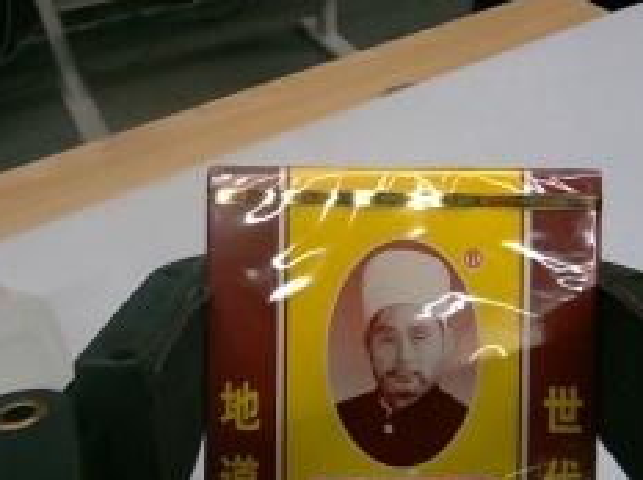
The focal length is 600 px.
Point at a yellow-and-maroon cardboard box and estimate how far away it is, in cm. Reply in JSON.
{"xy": [398, 453], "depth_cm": 8.6}
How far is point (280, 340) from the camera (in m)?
0.086
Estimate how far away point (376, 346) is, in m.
0.086
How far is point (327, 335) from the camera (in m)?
0.086
